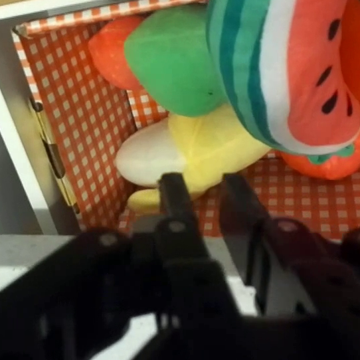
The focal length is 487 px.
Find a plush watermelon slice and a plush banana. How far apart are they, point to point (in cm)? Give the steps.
Plush watermelon slice: pixel (291, 37), depth ≈ 16.8 cm
Plush banana: pixel (214, 145), depth ≈ 31.8 cm
Gap across the image ≈ 3.9 cm
Depth gap = 31.8 - 16.8 = 15.0 cm
Straight-line distance = sqrt(gap across the image^2 + depth gap^2) = sqrt(3.9^2 + 15.0^2) = 15.5 cm
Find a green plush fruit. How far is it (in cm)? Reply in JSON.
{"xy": [175, 60], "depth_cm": 26.1}
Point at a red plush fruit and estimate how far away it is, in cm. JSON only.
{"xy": [118, 53], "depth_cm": 30.4}
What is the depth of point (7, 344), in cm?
8.7
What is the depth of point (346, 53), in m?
0.244
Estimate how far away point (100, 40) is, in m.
0.313
